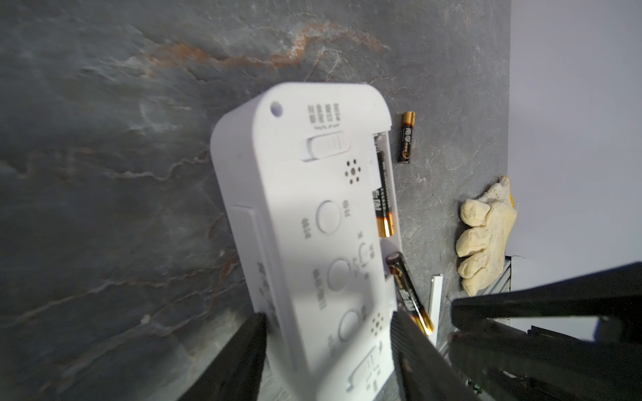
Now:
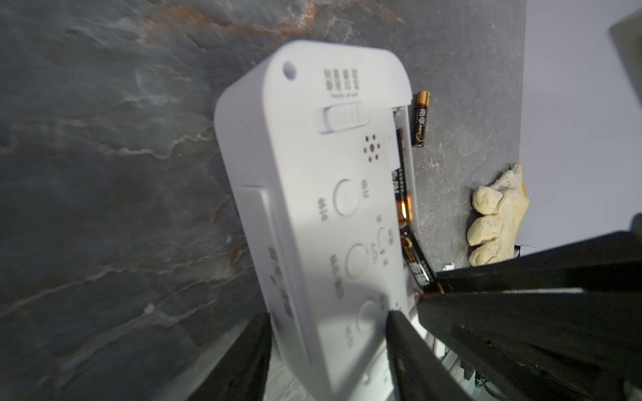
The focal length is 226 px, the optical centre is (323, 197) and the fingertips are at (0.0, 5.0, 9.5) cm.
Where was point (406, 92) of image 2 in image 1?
[386, 120]
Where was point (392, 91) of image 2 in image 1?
[372, 119]
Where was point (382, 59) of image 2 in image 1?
[363, 92]
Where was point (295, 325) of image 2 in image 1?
[281, 335]
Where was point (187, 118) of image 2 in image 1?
[185, 143]
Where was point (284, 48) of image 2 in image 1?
[272, 90]
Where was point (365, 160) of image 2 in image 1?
[346, 182]
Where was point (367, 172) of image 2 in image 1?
[349, 193]
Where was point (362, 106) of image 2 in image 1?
[344, 135]
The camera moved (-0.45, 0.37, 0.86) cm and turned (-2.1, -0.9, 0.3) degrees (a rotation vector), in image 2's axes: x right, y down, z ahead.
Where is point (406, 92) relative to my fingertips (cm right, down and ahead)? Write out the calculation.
Match in image 1: (386, 120)
Lens distortion: small
Corrected for the turn = (386, 120) rotated by (2.1, 0.9, -0.3) degrees = (390, 110)
Disparity in y = 110 - 92 = 18 px
Pixels from centre = 110 - 197 = -87 px
Depth = (focal length · move down - pixels from centre · move ahead) / disparity = (226 · 0.37 - (-87) · 0.86) / 18 = (83.62 - (-74.82)) / 18 = 158.44 / 18 = 8.8 cm
Right of the camera ≈ 3.2 cm
Down from the camera ≈ -3.8 cm
From the fingertips = (right, down, depth) - fingertips = (3.2, -3.8, 8.8) - (0.0, 5.0, 9.5) = (3.2, -8.8, -0.7) cm
Between the fingers? no
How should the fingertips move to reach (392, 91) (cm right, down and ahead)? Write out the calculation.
Match in image 1: (372, 119)
Lens distortion: small
Corrected for the turn = (372, 119) rotated by (2.1, 0.9, -0.3) degrees = (376, 109)
Disparity in y = 109 - 91 = 18 px
Pixels from centre = 109 - 197 = -88 px
Depth = (focal length · move down - pixels from centre · move ahead) / disparity = (226 · 0.37 - (-88) · 0.86) / 18 = (83.62 - (-75.68)) / 18 = 159.3 / 18 = 8.9 cm
Right of the camera ≈ 2.7 cm
Down from the camera ≈ -3.9 cm
From the fingertips = (right, down, depth) - fingertips = (2.7, -3.9, 8.9) - (0.0, 5.0, 9.5) = (2.7, -8.9, -0.6) cm
Between the fingers? no
